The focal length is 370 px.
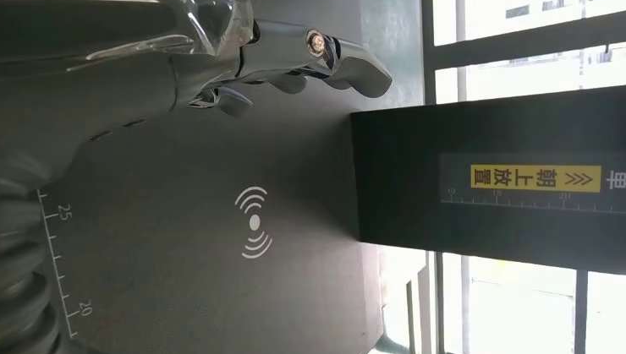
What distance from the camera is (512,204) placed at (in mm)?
318

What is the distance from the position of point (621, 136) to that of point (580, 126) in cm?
2.5

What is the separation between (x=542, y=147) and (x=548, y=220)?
6.1cm

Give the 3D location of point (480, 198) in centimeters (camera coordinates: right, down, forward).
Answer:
(15.0, 1.9, 33.3)

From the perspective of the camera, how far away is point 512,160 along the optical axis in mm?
314

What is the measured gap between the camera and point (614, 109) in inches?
10.68

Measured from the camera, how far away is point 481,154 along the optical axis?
327 millimetres

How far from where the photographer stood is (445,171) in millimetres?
347

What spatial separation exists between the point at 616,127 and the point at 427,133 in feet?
0.451

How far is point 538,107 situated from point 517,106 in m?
0.015

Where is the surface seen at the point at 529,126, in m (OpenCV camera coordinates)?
(0.177, -0.041, 0.303)

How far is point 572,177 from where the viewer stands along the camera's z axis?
0.954 ft

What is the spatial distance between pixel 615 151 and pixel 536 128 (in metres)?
0.053

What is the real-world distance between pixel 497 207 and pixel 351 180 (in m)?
0.147

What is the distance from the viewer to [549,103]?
29.4 centimetres

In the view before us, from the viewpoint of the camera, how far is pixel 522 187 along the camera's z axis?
1.024 ft

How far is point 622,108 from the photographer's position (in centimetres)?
26.9

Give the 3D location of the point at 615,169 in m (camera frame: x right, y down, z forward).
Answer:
(0.222, -0.006, 0.275)
